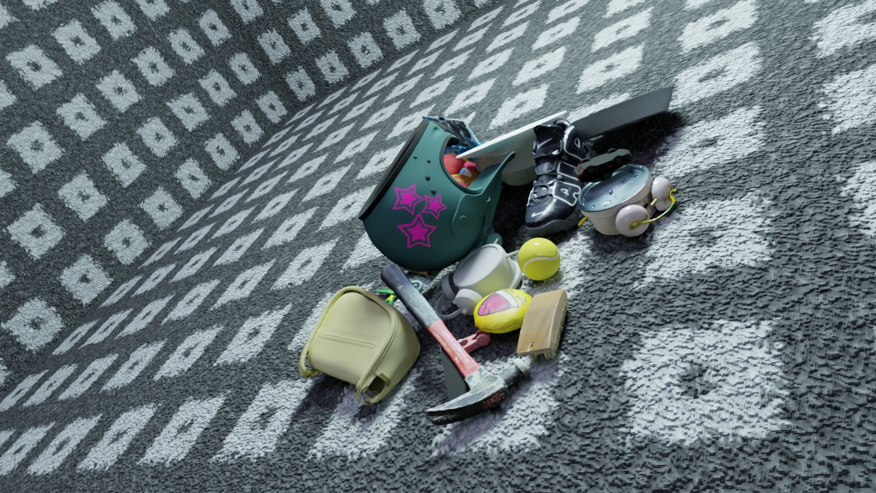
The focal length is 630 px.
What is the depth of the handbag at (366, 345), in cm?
104.1
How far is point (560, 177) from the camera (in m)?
1.036
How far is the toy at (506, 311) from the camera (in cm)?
92.1
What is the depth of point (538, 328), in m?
0.834
